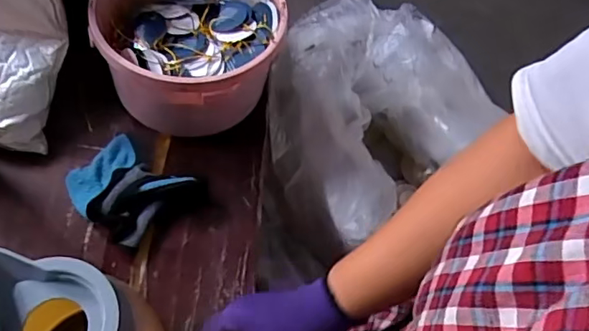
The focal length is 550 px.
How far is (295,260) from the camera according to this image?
0.849 metres

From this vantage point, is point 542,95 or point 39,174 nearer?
point 542,95

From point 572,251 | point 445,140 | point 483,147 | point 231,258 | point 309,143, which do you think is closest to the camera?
point 572,251

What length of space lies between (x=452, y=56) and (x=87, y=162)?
61.0 cm

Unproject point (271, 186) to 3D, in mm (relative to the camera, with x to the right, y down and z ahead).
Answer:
(-39, 35, 912)

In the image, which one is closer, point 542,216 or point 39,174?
point 542,216

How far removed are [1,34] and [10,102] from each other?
0.262 feet

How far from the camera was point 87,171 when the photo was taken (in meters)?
0.627

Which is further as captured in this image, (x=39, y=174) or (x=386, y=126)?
(x=386, y=126)

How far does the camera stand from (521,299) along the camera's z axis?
264 mm

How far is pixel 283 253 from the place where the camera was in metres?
0.850

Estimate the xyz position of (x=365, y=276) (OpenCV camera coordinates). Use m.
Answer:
(0.056, 0.089, 0.448)

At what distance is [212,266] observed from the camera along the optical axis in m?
0.607

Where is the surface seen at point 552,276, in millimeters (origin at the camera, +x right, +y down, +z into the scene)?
(113, 49, 253)

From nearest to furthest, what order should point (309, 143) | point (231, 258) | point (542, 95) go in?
point (542, 95)
point (231, 258)
point (309, 143)

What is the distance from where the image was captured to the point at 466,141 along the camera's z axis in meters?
0.879

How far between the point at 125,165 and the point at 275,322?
28.4 centimetres

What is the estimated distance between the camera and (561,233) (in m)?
0.254

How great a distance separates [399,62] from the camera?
0.825m

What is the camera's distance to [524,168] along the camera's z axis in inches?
15.61

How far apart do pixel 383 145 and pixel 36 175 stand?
2.109 feet

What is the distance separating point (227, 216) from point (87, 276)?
293 millimetres
